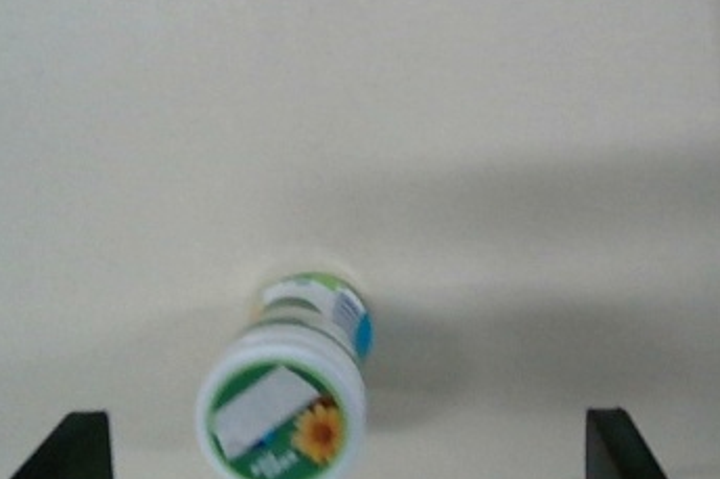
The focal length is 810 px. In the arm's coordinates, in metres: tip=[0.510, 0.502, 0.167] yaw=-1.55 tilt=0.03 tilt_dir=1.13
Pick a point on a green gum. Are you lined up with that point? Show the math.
Green gum: at (283, 406)
Where the gripper would land: (394, 218)
Gap right in the image ≈ -0.032 m
Gap up in the image ≈ -0.041 m
Image right, in the arm's axes = (cos(yaw), sin(yaw)) = (cos(-1.55), sin(-1.55)) = (0.021, -1.000)
Image up, in the arm's axes = (-sin(yaw), cos(yaw)) = (1.000, 0.021)
Move = gap right × image right + gap up × image up = -0.032 × (0.021, -1.000) + (-0.041) × (1.000, 0.021) = (-0.042, 0.031) m
Goal = tip + move = (0.510, 0.502) + (-0.042, 0.031) = (0.468, 0.533) m
Length of the move = √((-0.042)² + 0.031²) = 0.052 m
Lined up (within 0.02 m)? 0.052 ≥ 0.02, so no
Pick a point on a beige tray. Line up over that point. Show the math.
Beige tray: at (352, 95)
Where the gripper would land: (394, 218)
Gap right in the image ≈ -0.016 m
Gap up in the image ≈ 0.050 m
Image right, in the arm's axes = (cos(yaw), sin(yaw)) = (cos(-1.55), sin(-1.55)) = (0.021, -1.000)
Image up, in the arm's axes = (-sin(yaw), cos(yaw)) = (1.000, 0.021)
Move = gap right × image right + gap up × image up = -0.016 × (0.021, -1.000) + 0.050 × (1.000, 0.021) = (0.050, 0.017) m
Goal = tip + move = (0.510, 0.502) + (0.050, 0.017) = (0.560, 0.519) m
Length of the move = √(0.050² + 0.017²) = 0.053 m
Lined up to begin with (within 0.02 m)? 0.053 ≥ 0.02, so no
